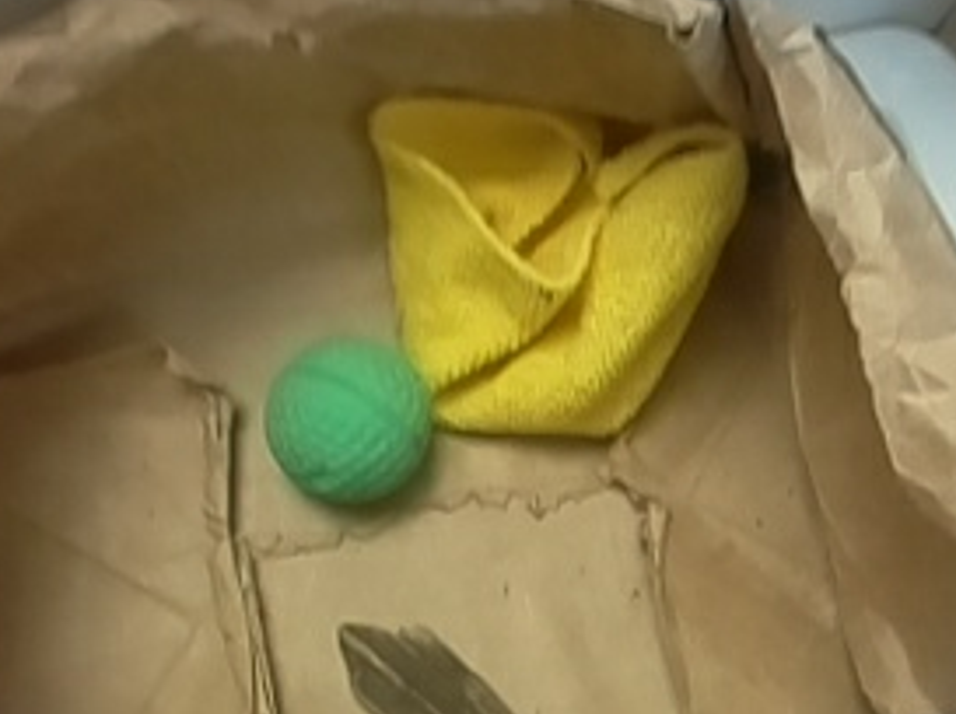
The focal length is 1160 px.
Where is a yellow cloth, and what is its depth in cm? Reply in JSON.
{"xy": [600, 264], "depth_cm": 26.8}
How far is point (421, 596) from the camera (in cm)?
29.9
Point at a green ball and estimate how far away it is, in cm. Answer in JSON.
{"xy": [348, 404], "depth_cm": 28.0}
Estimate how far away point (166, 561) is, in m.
0.291
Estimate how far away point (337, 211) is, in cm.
30.3
